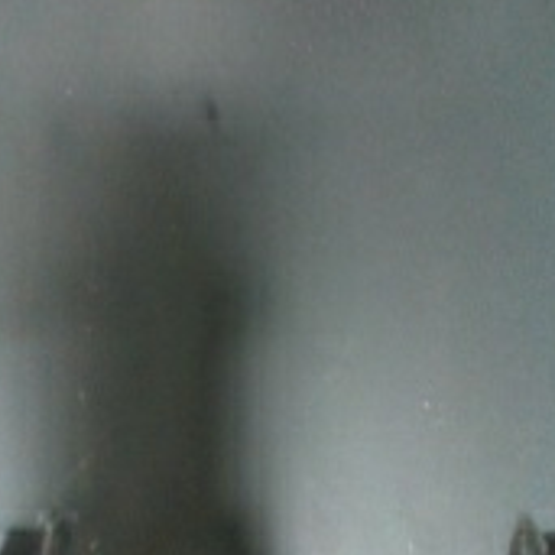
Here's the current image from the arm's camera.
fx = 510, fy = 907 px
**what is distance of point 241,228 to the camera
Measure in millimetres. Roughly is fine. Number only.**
143

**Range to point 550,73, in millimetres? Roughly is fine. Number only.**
145

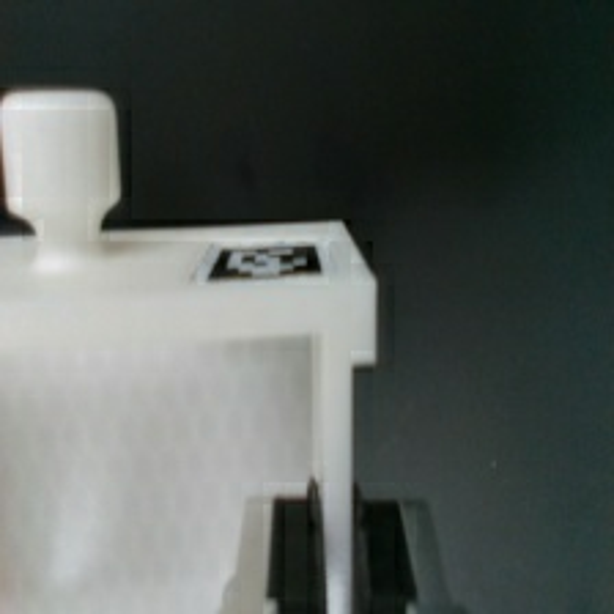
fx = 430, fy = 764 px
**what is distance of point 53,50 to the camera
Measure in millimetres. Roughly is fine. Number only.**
102

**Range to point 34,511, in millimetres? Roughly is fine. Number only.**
118

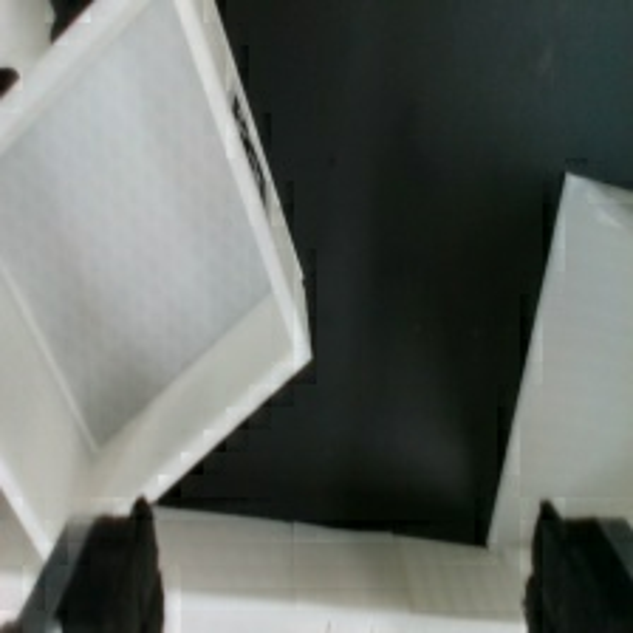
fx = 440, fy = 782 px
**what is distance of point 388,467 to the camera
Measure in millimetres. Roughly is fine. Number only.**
216

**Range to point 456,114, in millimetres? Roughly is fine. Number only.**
182

